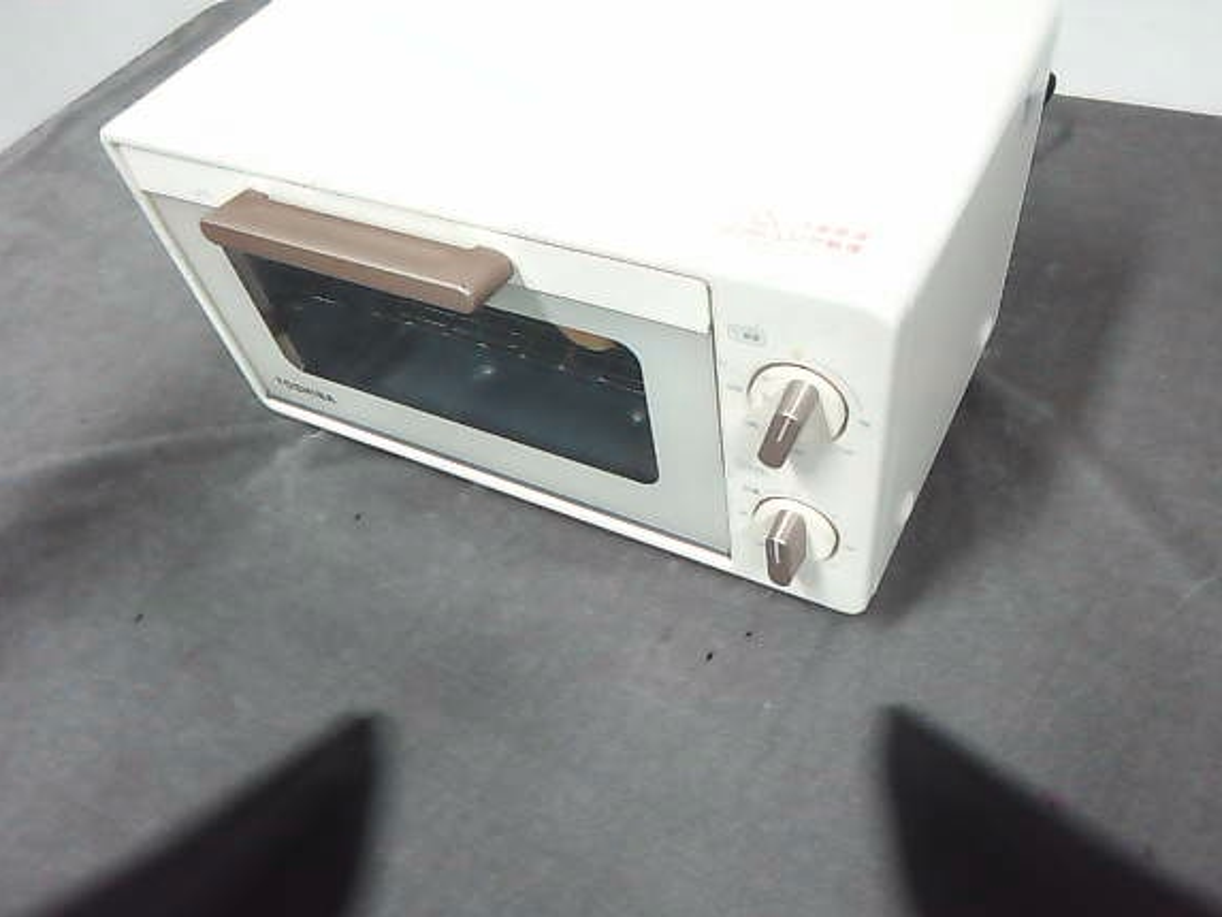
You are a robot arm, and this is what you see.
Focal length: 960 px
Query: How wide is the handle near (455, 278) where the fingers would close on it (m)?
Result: ~0.024 metres
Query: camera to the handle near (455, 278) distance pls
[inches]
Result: ~13.7 inches
